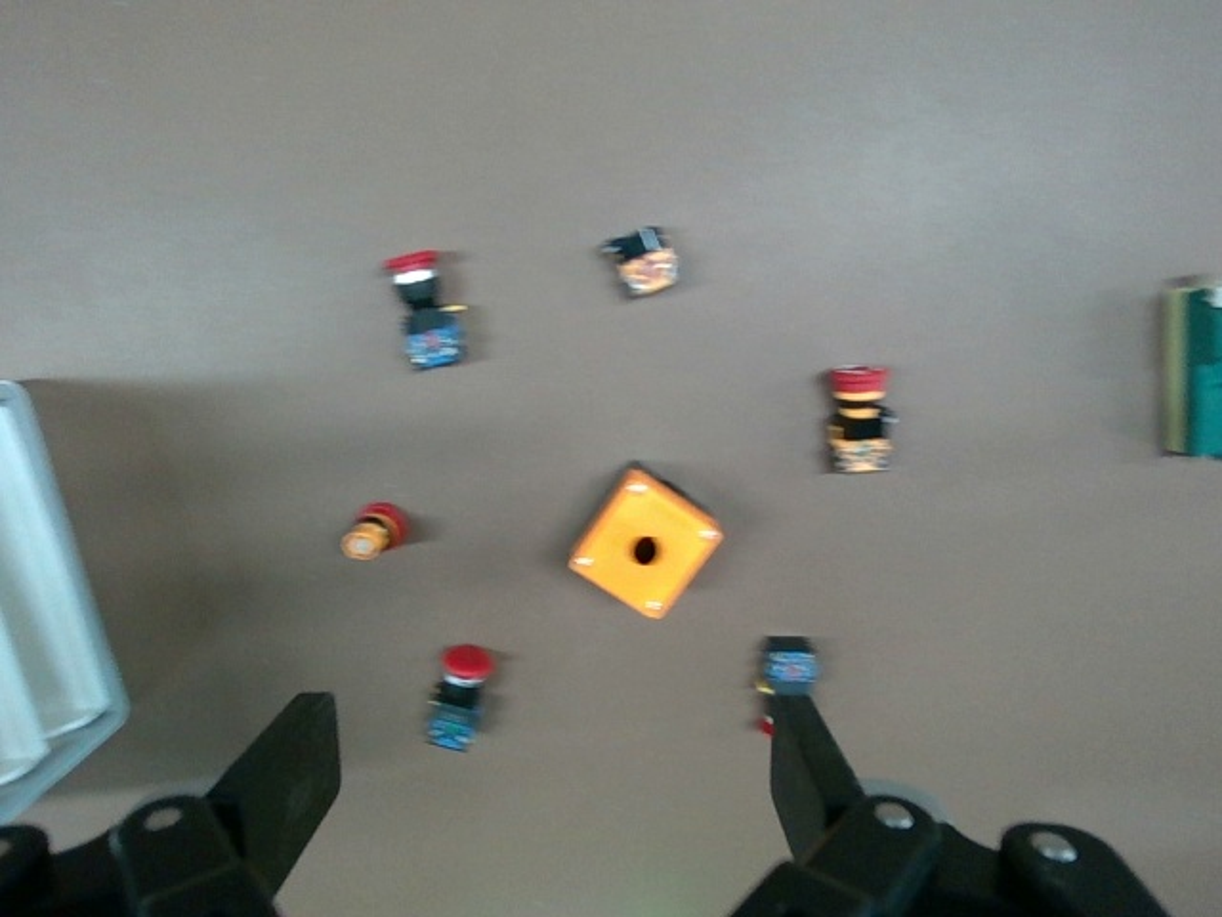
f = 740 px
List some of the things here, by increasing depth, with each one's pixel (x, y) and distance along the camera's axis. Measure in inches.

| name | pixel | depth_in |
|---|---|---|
| small toy figurine | [646, 262] | 19.6 |
| small toy figurine | [434, 333] | 20.1 |
| yellow cube | [648, 541] | 20.3 |
| small toy figurine | [858, 428] | 20.7 |
| small toy figurine | [379, 528] | 21.3 |
| small toy figurine | [791, 665] | 22.4 |
| white plastic tray | [62, 696] | 22.6 |
| small toy figurine | [455, 702] | 22.8 |

